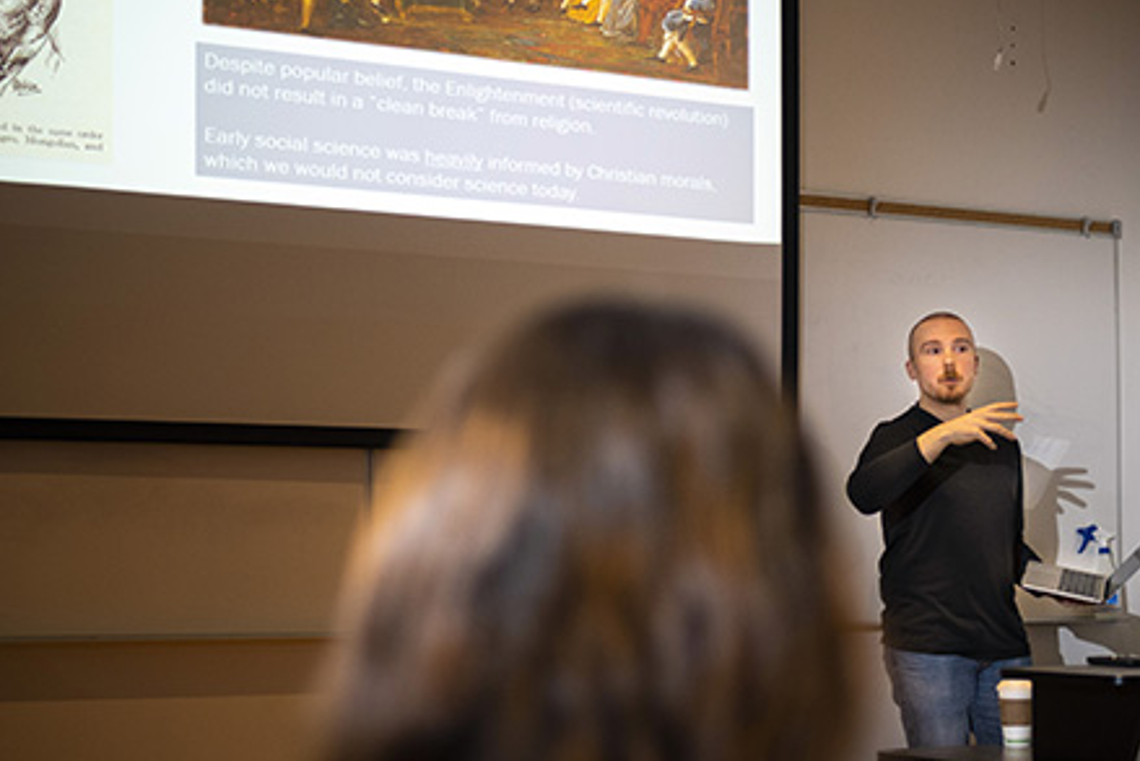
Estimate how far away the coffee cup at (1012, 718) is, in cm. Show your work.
Endpoints: (1015, 678), (1015, 749)
Real size ≈ 13.0 cm
Size in pixels = 749 − 678 = 71 px
Focal length ≈ 1660 px
Depth = focal length × real size / size in pixels = 1660 × 13.0 / 71 = 303.9 cm
